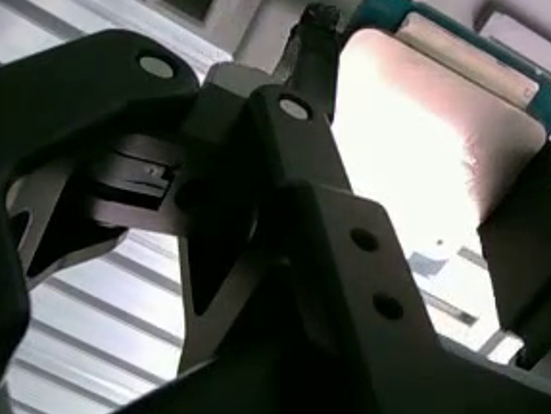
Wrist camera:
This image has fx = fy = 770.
Between pixel (323,125) and pixel (463,119), the greater distance from the camera belongs to pixel (463,119).
The picture puts pixel (81,384) at a depth of 20.9 inches.
Straight-line distance, pixel (10,83) to pixel (323,125): 1.6 inches.
